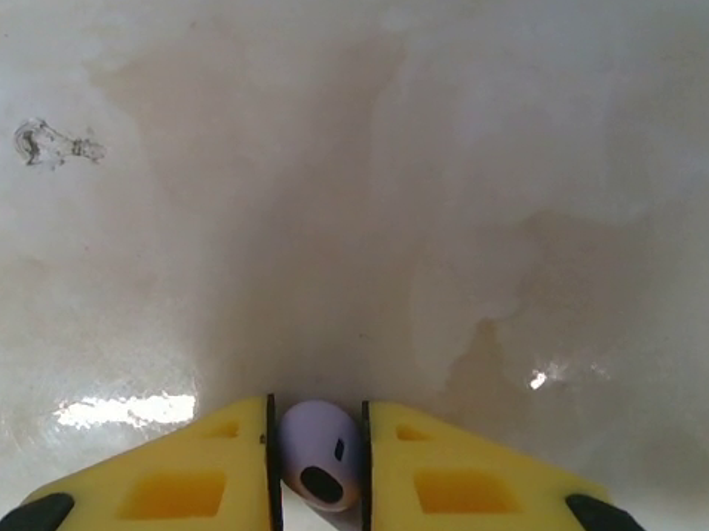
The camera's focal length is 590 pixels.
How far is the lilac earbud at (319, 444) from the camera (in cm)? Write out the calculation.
Actual size ≈ 1.6 cm
Edges: (319, 399), (319, 509)
Size in pixels = 509 - 399 = 110 px
Depth = focal length × actual size / size in pixels = 590 × 1.6 / 110 = 8.6 cm
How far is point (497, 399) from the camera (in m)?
0.091
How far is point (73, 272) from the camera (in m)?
0.092
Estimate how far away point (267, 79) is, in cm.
8.4
